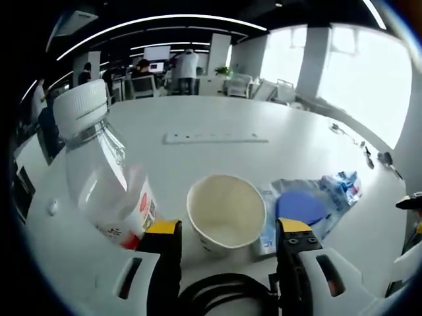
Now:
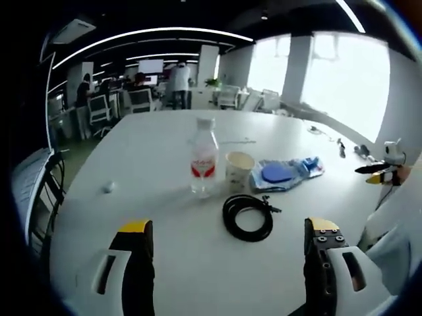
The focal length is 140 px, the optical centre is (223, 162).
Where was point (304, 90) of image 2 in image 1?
[321, 84]
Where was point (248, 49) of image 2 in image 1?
[262, 39]
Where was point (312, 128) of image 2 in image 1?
[334, 125]
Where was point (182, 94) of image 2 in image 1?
[189, 82]
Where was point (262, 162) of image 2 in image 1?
[277, 184]
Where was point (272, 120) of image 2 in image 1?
[287, 113]
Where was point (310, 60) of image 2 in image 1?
[328, 53]
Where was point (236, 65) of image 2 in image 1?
[249, 55]
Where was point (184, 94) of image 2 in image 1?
[191, 82]
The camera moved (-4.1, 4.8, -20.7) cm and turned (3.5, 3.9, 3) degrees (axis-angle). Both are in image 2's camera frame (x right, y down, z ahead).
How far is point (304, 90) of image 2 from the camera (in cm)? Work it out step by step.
Same point in image 1: (321, 84)
Lens distortion: too large to triangulate
Estimated depth: about 222.4 cm
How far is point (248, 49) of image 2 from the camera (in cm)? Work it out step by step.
Same point in image 1: (262, 39)
Lens distortion: too large to triangulate
Estimated depth: about 366.5 cm
